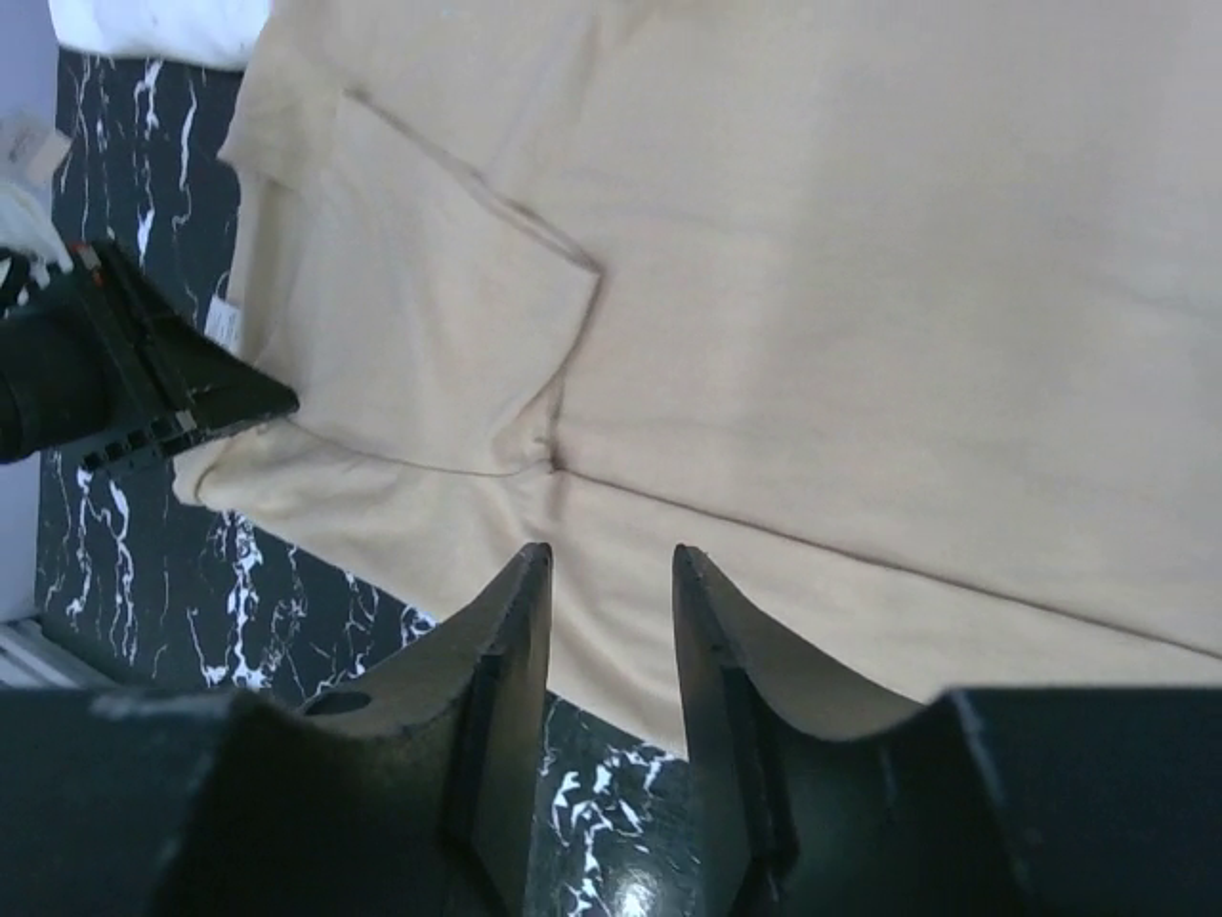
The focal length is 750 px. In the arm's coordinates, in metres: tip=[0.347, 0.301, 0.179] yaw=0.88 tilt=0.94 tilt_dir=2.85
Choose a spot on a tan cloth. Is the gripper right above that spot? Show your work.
Tan cloth: pixel (825, 295)
Where the gripper would land: (813, 500)
Offset right in the picture: about 0.005 m
Offset up in the picture: about 0.080 m
Picture right, in the arm's axes = (cos(yaw), sin(yaw)) = (cos(0.88), sin(0.88)) = (0.637, 0.771)
Picture up, in the arm's axes = (-sin(yaw), cos(yaw)) = (-0.771, 0.637)
Move = offset right * picture right + offset up * picture up = 0.005 * (0.637, 0.771) + 0.080 * (-0.771, 0.637) = (-0.058, 0.055) m
Target = tip + move = (0.347, 0.301) + (-0.058, 0.055) = (0.289, 0.356) m
Length of the move = sqrt((-0.058)^2 + 0.055^2) = 0.080 m
Lined up (within 0.02 m)? 0.080 >= 0.02, so no
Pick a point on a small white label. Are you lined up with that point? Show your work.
Small white label: pixel (231, 319)
Where the gripper would land: (813, 500)
Offset right in the picture: about -0.342 m
Offset up in the picture: about 0.098 m
Picture right, in the arm's axes = (cos(yaw), sin(yaw)) = (cos(0.88), sin(0.88)) = (0.637, 0.771)
Picture up, in the arm's axes = (-sin(yaw), cos(yaw)) = (-0.771, 0.637)
Move = offset right * picture right + offset up * picture up = -0.342 * (0.637, 0.771) + 0.098 * (-0.771, 0.637) = (-0.293, -0.201) m
Target = tip + move = (0.347, 0.301) + (-0.293, -0.201) = (0.054, 0.100) m
Length of the move = sqrt((-0.293)^2 + (-0.201)^2) = 0.355 m
Lined up (within 0.02 m)? 0.355 >= 0.02, so no
